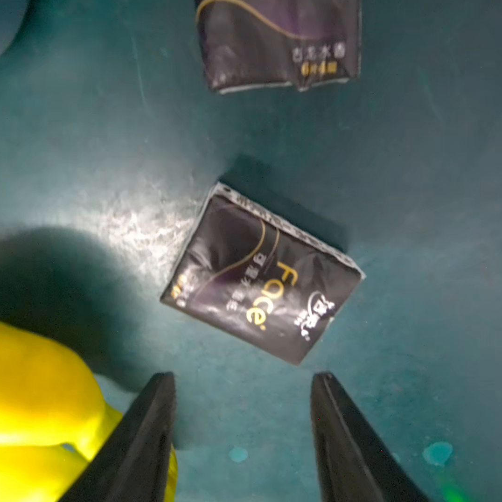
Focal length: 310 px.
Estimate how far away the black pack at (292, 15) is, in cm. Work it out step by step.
Physical size ≈ 4.6 cm
Edge pixels: (195, 17), (360, 15)
Size in pixels = √((360 - 195)² + (17 - 15)²) = 165 px
Depth = focal length × physical size / size in pixels = 310 × 4.6 / 165 = 8.6 cm
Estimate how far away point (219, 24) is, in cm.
8.8
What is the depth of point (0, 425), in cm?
10.3
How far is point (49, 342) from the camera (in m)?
0.126
